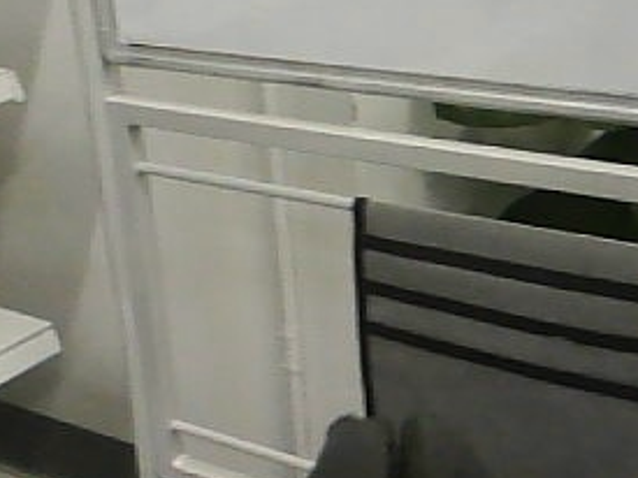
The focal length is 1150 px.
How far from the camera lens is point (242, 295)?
1483 millimetres

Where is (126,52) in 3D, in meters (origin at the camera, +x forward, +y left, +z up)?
(0.960, 0.159, 0.155)

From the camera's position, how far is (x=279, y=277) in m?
1.431

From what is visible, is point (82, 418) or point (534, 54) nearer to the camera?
point (534, 54)

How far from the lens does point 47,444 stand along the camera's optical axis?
1810 mm

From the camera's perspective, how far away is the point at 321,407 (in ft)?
4.863

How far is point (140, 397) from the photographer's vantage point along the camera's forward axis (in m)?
1.110

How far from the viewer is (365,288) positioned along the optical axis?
0.908 meters

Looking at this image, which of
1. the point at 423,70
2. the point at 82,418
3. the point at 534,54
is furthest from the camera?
the point at 82,418

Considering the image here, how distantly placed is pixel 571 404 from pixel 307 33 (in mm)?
338

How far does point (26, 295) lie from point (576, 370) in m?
1.101

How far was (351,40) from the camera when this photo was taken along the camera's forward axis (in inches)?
33.04

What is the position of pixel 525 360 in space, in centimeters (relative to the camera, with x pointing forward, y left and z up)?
(84.1, -15.2, -9.0)

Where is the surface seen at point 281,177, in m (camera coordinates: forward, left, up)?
(1.364, 0.045, 0.073)

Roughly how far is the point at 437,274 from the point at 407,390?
4.45 inches

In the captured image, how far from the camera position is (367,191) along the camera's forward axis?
1332 millimetres

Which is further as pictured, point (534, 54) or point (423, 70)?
point (423, 70)

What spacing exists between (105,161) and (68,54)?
1.736 feet

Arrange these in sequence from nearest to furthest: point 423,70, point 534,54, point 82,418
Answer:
point 534,54, point 423,70, point 82,418

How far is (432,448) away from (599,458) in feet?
2.512

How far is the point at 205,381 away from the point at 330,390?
209 millimetres

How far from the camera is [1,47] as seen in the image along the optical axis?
156.2cm
